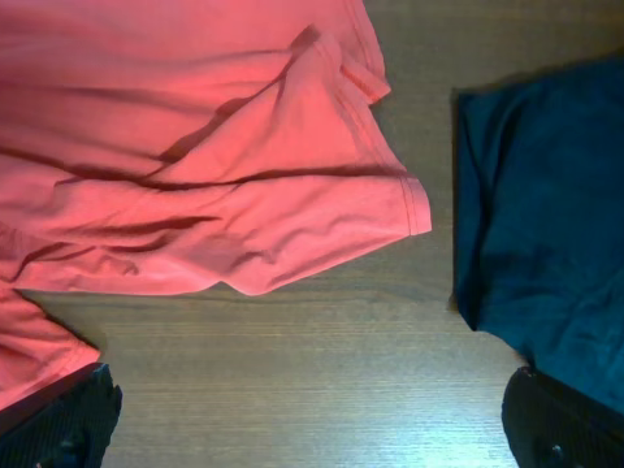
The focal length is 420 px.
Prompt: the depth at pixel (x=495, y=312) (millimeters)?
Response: It's 350mm away.

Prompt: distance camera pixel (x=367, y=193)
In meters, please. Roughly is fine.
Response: Maybe 0.37m.

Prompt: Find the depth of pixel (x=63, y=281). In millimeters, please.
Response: The camera is 345mm from pixel (x=63, y=281).

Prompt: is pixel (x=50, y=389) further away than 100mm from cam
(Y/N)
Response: N.

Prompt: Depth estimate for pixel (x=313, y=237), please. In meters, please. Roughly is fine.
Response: Maybe 0.37m.

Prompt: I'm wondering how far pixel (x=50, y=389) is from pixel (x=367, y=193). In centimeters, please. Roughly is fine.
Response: It comes to 32cm.

